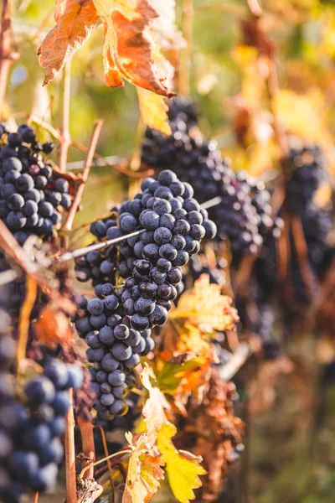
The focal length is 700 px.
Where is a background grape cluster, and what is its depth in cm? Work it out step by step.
Pixel: (212, 180)
Endpoints: (150, 128), (262, 241)
Apparent span = sqrt((262 - 150)^2 + (241 - 128)^2) = 159 px
True span: about 16.0 cm
Depth = focal length * true span / apparent span = 700 * 16.0 / 159 = 70.4 cm
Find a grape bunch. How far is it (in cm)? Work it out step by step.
Pixel: (142, 286)
Endpoints: (95, 408), (176, 177)
Apparent span = sqrt((176 - 95)^2 + (408 - 177)^2) = 245 px
True span: about 18.4 cm
Depth = focal length * true span / apparent span = 700 * 18.4 / 245 = 52.6 cm
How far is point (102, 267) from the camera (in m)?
0.552
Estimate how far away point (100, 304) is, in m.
0.527
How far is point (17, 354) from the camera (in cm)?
42.1
